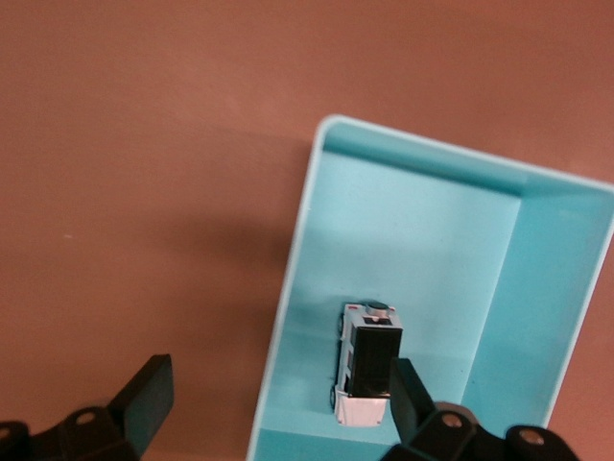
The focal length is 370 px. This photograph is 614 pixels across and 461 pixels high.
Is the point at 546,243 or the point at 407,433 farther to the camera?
the point at 546,243

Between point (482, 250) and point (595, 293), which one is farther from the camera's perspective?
point (595, 293)

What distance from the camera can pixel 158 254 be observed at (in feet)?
1.147

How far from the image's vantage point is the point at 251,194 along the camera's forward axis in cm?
35.1

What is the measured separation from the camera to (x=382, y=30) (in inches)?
13.43

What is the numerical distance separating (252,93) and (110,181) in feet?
0.498

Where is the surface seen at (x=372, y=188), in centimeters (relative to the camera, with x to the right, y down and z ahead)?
(6.2, -4.2, 36.2)

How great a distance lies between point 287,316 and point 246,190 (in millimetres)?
131

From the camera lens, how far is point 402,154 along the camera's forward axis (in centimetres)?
31.5

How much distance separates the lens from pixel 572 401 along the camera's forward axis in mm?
430

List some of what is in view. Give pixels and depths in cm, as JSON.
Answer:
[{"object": "turquoise bin", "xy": [566, 318], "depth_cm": 31.3}, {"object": "white jeep toy", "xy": [366, 365], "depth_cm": 33.1}]

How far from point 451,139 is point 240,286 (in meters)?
0.253

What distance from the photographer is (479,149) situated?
37.1 cm

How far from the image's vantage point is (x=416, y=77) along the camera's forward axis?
0.352m

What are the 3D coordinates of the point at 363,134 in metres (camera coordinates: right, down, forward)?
(0.039, -0.070, 0.269)

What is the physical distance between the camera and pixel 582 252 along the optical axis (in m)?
0.310

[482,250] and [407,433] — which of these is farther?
[482,250]

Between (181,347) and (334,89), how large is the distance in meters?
0.289
